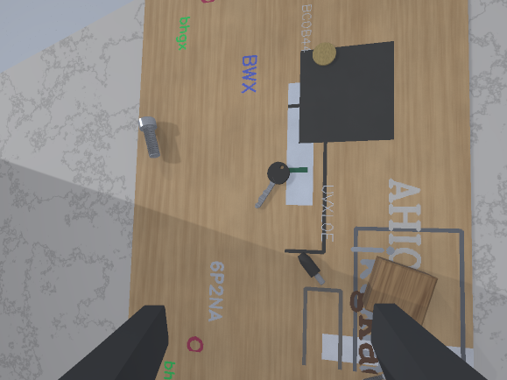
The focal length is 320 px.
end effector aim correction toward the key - 0.8 centimeters right, 1.0 centimeters up.
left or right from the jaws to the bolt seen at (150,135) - Left.
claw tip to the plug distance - 19.0 centimeters.
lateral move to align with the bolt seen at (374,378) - 9.5 centimeters right.
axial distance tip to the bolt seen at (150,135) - 25.5 centimeters.
